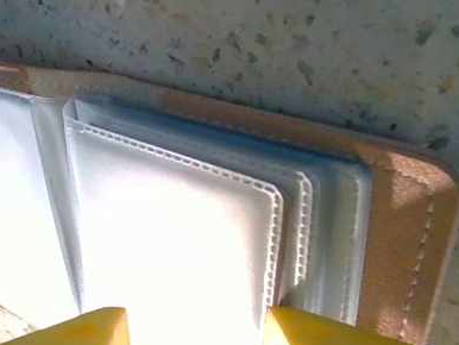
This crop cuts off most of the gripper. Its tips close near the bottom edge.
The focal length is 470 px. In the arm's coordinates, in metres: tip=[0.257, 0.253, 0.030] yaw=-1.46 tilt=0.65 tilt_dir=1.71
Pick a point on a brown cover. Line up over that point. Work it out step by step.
Brown cover: at (416, 202)
Where the gripper would land: (219, 306)
Offset right in the image ≈ 0.031 m
Offset up in the image ≈ 0.033 m
Image right, in the arm's axes = (cos(yaw), sin(yaw)) = (cos(-1.46), sin(-1.46)) = (0.111, -0.994)
Image up, in the arm's axes = (-sin(yaw), cos(yaw)) = (0.994, 0.111)
Move = offset right × image right + offset up × image up = 0.031 × (0.111, -0.994) + 0.033 × (0.994, 0.111) = (0.036, -0.027) m
New position = tip + move = (0.257, 0.253) + (0.036, -0.027) = (0.293, 0.226) m
Length of the move = √(0.036² + (-0.027)²) = 0.045 m
Lined up before moving (within 0.02 m)? 0.045 ≥ 0.02, so no
